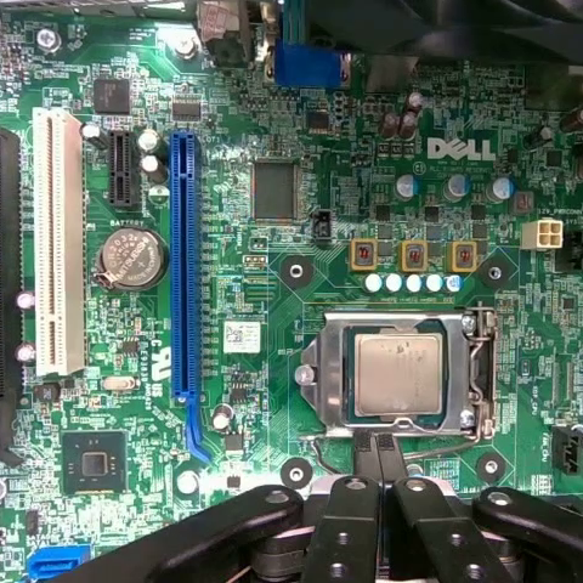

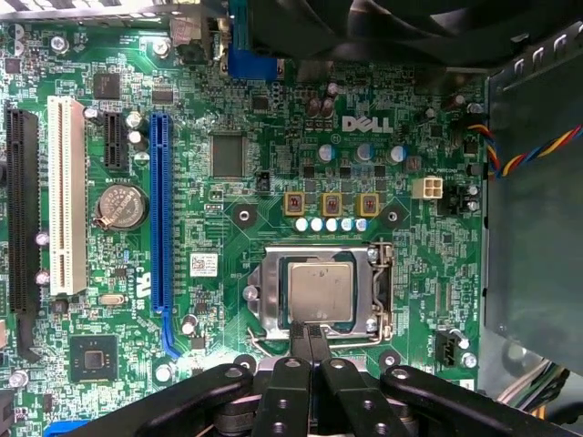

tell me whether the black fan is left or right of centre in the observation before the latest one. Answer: right
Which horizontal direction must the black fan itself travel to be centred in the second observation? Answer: left
